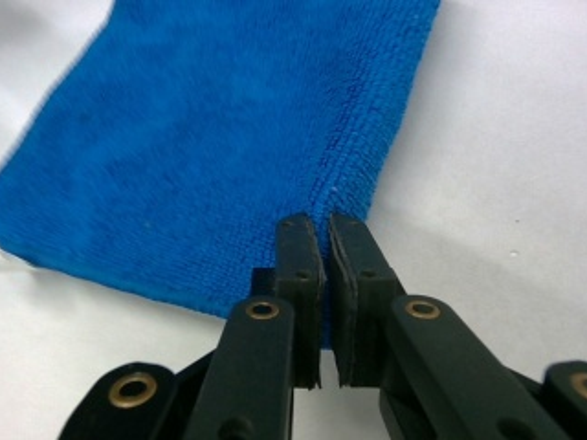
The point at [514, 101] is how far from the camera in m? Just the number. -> 0.133
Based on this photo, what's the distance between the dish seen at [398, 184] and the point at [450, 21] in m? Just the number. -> dish not visible
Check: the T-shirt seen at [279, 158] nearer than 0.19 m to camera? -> not visible
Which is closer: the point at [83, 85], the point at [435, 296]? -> point at [435, 296]
